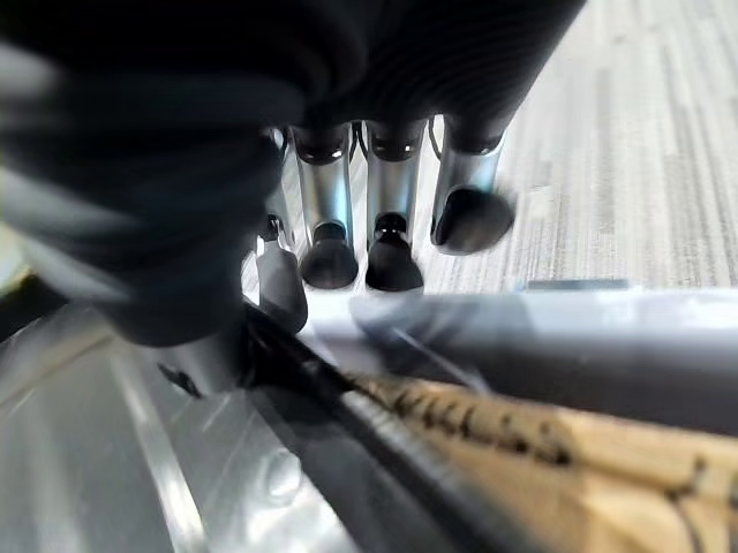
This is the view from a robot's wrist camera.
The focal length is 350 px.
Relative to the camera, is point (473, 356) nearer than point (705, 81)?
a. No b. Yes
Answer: b
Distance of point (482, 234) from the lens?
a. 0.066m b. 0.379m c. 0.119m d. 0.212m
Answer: c
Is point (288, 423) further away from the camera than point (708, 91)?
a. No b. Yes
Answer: a
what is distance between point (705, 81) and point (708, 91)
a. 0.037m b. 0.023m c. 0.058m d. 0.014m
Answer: a
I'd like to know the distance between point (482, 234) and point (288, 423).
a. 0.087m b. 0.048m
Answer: a
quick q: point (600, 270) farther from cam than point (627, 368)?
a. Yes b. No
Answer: a
